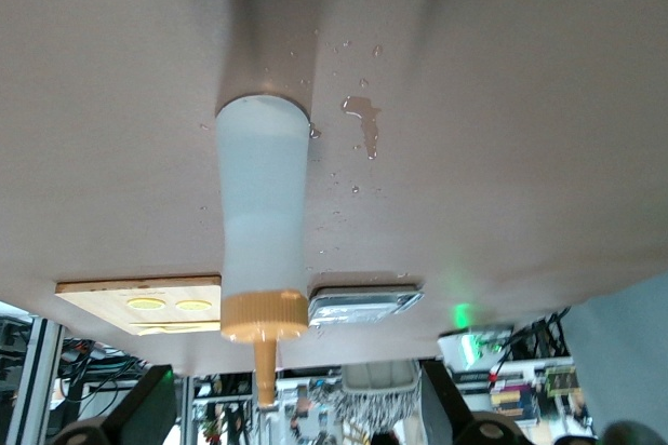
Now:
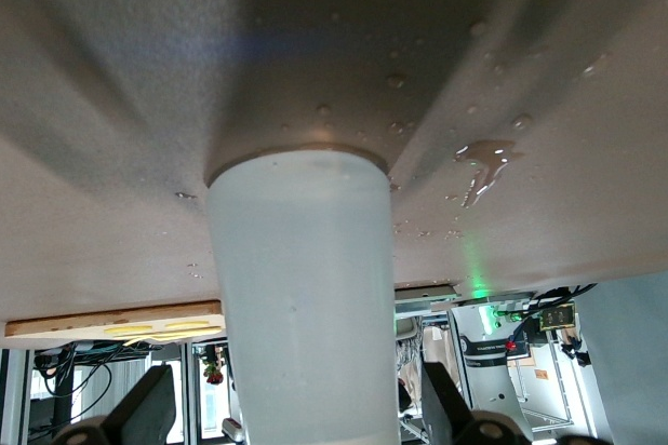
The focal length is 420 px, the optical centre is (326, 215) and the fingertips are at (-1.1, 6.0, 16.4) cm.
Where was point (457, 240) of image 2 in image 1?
[384, 201]
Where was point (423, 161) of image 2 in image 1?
[326, 112]
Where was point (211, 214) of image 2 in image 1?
[216, 139]
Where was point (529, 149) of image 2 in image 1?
[383, 106]
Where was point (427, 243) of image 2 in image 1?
[364, 204]
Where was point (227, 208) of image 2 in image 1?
[223, 134]
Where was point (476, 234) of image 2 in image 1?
[396, 197]
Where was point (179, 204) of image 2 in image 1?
[201, 134]
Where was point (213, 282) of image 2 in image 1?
[216, 240]
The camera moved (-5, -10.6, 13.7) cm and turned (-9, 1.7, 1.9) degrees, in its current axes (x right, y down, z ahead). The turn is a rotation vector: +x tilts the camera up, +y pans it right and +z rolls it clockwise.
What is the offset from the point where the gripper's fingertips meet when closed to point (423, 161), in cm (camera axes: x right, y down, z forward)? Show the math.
In image 1: (326, 112)
Lens distortion: small
Without the rotation = (326, 112) rotated by (9, -1.7, -1.9) degrees = (308, 39)
Disparity in y = 39 − 161 = -122 px
Pixels from centre = 39 − 215 = -176 px
Depth = (focal length × move down − pixels from centre × move ahead) / disparity = (420 × (-10.6) − (-176) × 13.7) / (-122) = (-4452 − (-2411.2)) / (-122) = -2040.8 / (-122) = 16.7 cm
Right of the camera = (x − centre x) × depth / focal length = (423 − 326) × 16.7 / 420 = 3.9 cm
Down from the camera = (y − centre y) × depth / focal length = (161 − 215) × 16.7 / 420 = -2.1 cm
From the fingertips = (right, down, depth) − fingertips = (3.9, -2.1, 16.7) − (-1.1, 6.0, 16.4) = (5.0, -8.1, 0.3) cm
Between the fingers? no
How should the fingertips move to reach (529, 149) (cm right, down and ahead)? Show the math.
In image 1: (383, 106)
Lens distortion: small
Without the rotation = (383, 106) rotated by (9, -1.7, -1.9) degrees = (368, 31)
Disparity in x = 368 − 529 = -161 px
Pixels from centre = 368 − 326 = 42 px
Depth = (focal length × move right − pixels from centre × move ahead) / disparity = (420 × (-5) − 42 × 13.7) / (-161) = (-2100 − 575.4) / (-161) = -2675.4 / (-161) = 16.6 cm
Right of the camera = (x − centre x) × depth / focal length = (529 − 326) × 16.6 / 420 = 8.0 cm
Down from the camera = (y − centre y) × depth / focal length = (149 − 215) × 16.6 / 420 = -2.6 cm
From the fingertips = (right, down, depth) − fingertips = (8.0, -2.6, 16.6) − (-1.1, 6.0, 16.4) = (9.1, -8.6, 0.2) cm
Between the fingers? no
